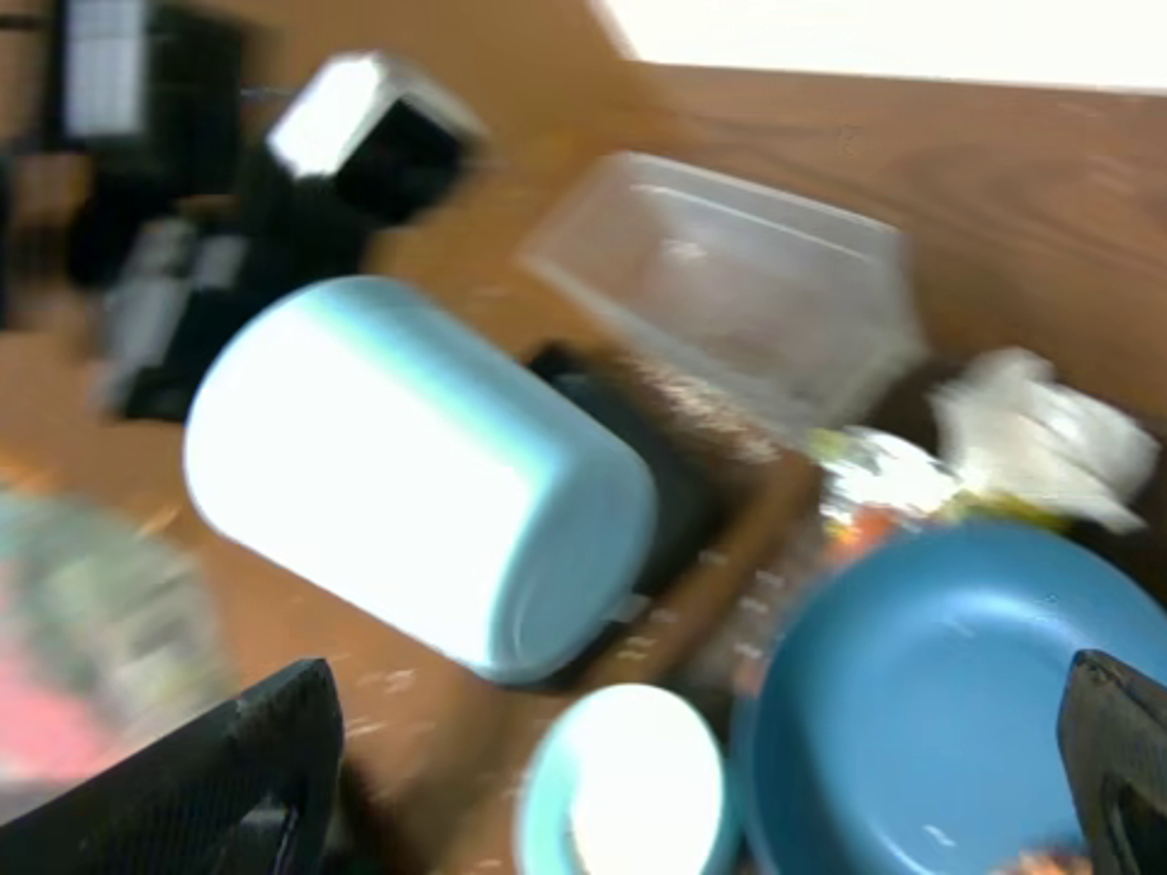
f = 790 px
The image puts the white tissue at a depth of 416 mm.
The span of the white tissue along its longest direction is 126 mm.
